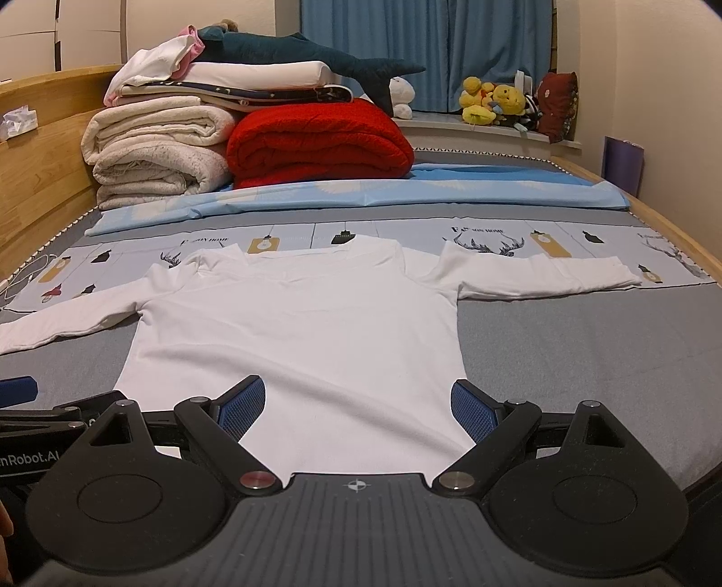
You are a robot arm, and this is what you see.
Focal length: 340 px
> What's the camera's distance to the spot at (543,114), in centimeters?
129.2cm
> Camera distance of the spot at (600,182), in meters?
1.003m
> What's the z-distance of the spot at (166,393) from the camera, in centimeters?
34.0cm
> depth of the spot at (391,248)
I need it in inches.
24.2in
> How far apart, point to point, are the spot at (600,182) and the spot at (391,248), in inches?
40.7in
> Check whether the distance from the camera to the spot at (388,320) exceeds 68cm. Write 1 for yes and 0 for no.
0
